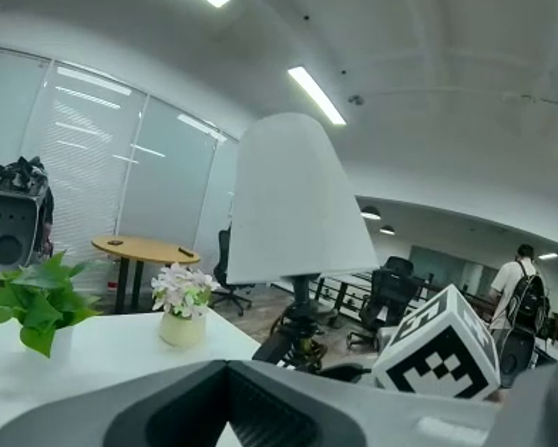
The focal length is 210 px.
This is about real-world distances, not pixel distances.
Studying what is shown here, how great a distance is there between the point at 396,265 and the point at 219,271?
6.363 ft

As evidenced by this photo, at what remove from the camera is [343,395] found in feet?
0.217

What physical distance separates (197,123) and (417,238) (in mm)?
4036

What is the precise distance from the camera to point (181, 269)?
48.4 centimetres

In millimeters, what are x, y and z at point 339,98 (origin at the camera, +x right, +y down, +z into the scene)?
(982, -1901, 3208)

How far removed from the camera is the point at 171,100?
83.46 inches

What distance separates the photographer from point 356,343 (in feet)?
7.717

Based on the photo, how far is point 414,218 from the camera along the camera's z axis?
3.881m

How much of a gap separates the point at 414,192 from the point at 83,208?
410.8cm

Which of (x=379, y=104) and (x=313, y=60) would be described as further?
(x=379, y=104)

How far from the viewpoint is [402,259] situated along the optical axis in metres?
2.189

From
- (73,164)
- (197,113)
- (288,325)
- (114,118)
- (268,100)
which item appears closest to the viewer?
(288,325)

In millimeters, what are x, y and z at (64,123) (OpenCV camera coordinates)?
(-1851, -1024, 1280)

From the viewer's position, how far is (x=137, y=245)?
61.72 inches

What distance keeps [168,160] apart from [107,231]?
1049 millimetres

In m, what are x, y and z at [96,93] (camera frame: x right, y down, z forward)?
(-1.656, -1.366, 1.470)

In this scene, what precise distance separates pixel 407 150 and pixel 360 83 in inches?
45.96

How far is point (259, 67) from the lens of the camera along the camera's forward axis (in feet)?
9.081

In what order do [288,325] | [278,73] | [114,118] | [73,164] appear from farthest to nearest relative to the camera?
[278,73], [114,118], [73,164], [288,325]

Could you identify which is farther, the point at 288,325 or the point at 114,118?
the point at 114,118

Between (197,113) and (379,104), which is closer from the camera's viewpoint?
(197,113)

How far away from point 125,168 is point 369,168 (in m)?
3.359

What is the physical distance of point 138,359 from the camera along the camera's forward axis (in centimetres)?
32.3
